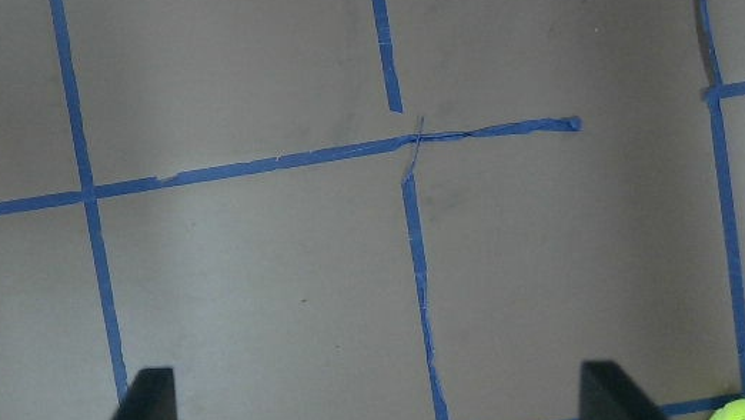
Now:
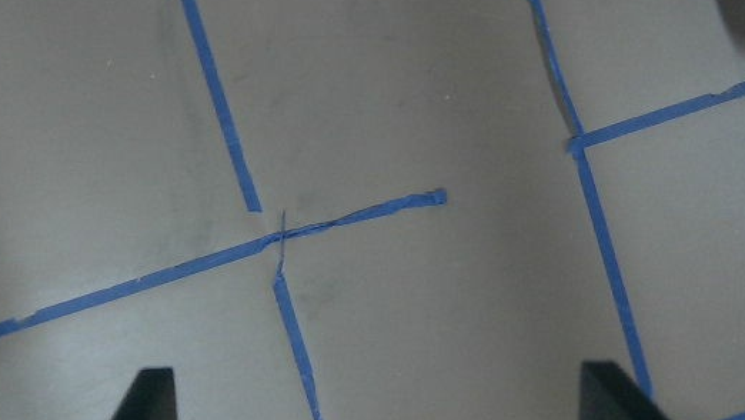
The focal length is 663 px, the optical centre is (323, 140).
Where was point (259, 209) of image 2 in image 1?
[400, 109]
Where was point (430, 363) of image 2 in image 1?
[538, 281]
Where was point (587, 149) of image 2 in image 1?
[722, 100]
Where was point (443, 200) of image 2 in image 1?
[576, 128]
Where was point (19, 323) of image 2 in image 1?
[160, 182]
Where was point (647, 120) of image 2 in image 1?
out of view
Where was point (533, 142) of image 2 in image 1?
[671, 84]
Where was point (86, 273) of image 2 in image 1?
[229, 145]
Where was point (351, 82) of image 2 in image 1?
[507, 1]
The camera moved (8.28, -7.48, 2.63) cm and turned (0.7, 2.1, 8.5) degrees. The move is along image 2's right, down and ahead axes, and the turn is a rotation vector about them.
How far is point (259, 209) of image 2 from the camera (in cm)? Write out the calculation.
Match in image 1: (400, 109)
Lens distortion: small
With the camera's turn undone = (400, 109) rotated by (-0.7, -2.1, -8.5) degrees = (371, 108)
Shift in x = 371 − 259 = 112 px
Pixels from centre = 371 − 323 = 48 px
Depth = (focal length × move right − pixels from centre × move ahead) ÷ shift = (663 × 8.28 − 48 × 2.63) ÷ 112 = (5489.64 − 126.24) ÷ 112 = 5363.4 ÷ 112 = 47.9 cm
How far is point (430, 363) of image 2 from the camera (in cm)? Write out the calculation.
Match in image 1: (538, 281)
Lens distortion: small
With the camera's turn undone = (538, 281) rotated by (-0.7, -2.1, -8.5) degrees = (531, 256)
Shift in y = 256 − 363 = -107 px
Pixels from centre = 256 − 140 = 116 px
Depth = (focal length × move down − pixels from centre × move ahead) ÷ shift = (663 × (-7.48) − 116 × 2.63) ÷ (-107) = (-4959.24 − 305.08) ÷ (-107) = -5264.32 ÷ (-107) = 49.2 cm
